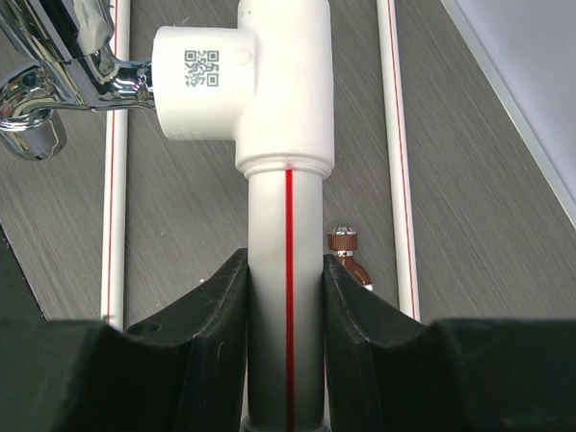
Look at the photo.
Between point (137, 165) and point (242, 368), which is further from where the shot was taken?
Point (137, 165)
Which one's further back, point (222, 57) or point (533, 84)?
Point (533, 84)
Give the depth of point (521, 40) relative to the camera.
53 cm
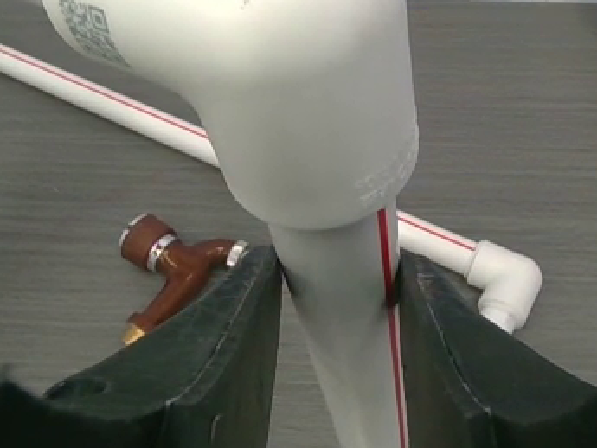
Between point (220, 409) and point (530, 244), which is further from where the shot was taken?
Point (530, 244)
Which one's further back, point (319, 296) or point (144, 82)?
Point (144, 82)
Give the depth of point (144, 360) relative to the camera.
9 cm
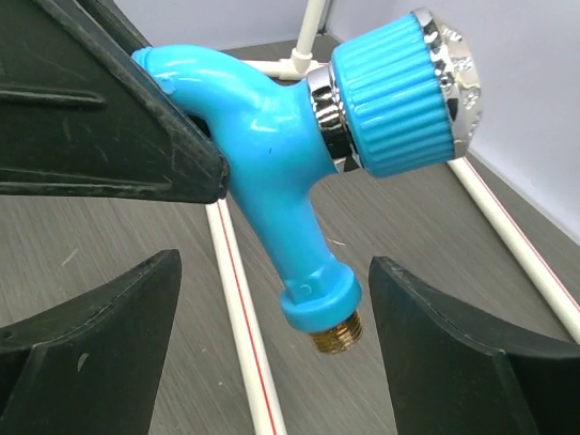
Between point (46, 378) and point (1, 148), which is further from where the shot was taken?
Point (1, 148)
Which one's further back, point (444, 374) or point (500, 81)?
Point (500, 81)
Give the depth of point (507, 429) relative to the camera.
6 cm
